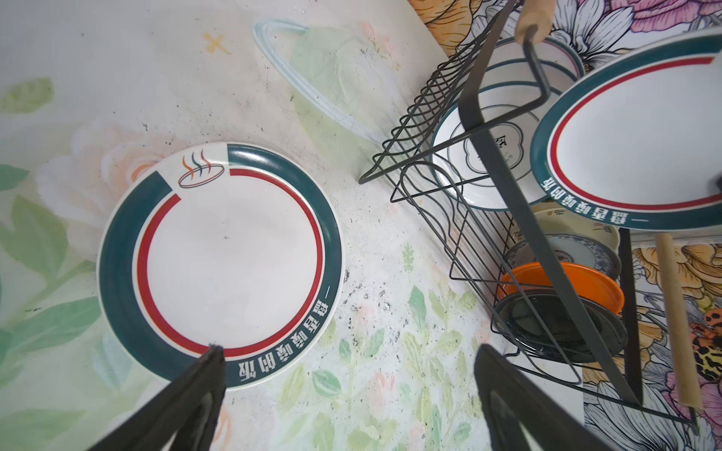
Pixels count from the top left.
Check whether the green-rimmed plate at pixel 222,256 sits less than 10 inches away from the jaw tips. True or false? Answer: True.
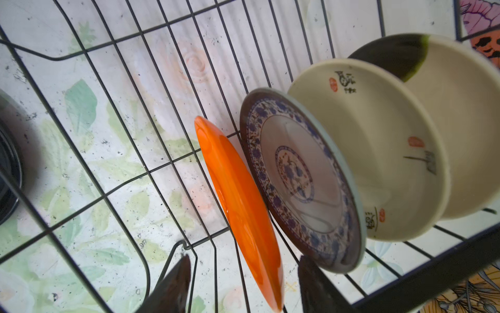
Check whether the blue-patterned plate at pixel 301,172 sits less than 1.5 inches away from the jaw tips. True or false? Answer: False.
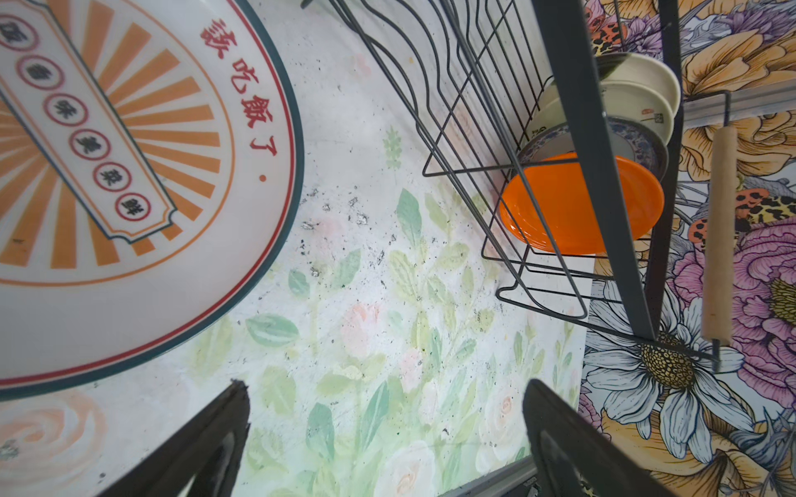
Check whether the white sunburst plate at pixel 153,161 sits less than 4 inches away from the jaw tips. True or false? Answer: False.
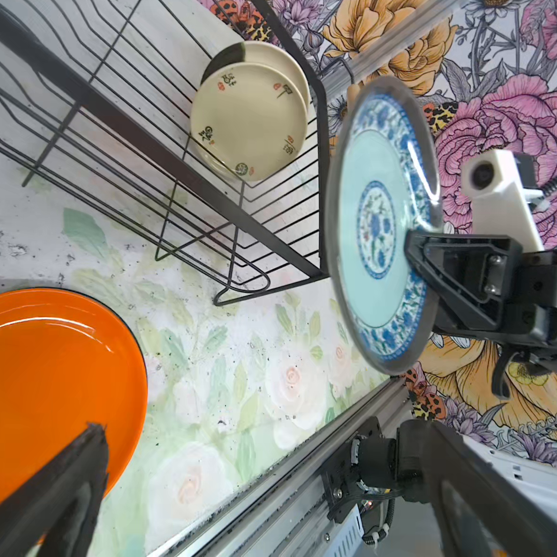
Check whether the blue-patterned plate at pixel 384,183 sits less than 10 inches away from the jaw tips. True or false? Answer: True.
